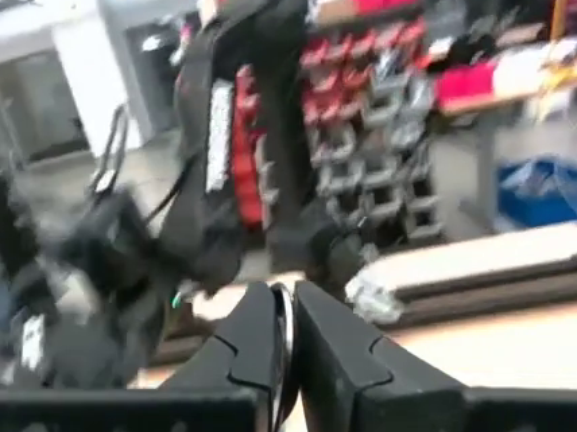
> Give me the range from the camera to pixel x=344, y=120.
Roughly 206 centimeters
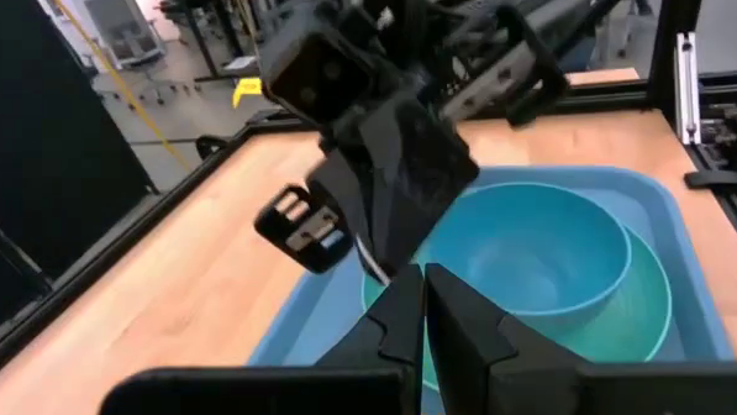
> Give me the range from the camera to pixel x=546, y=103.
Roughly 19 centimeters
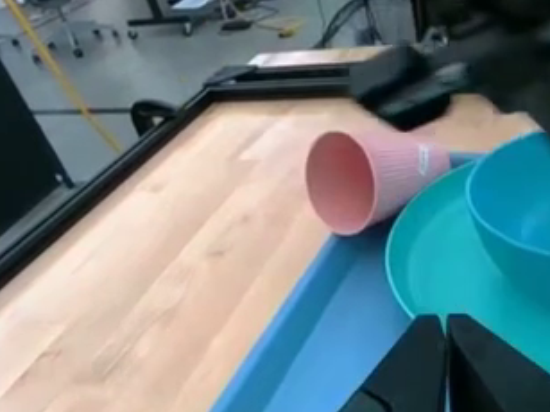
> Give me the range from the camera to pixel x=341, y=230.
Roughly 46 centimeters
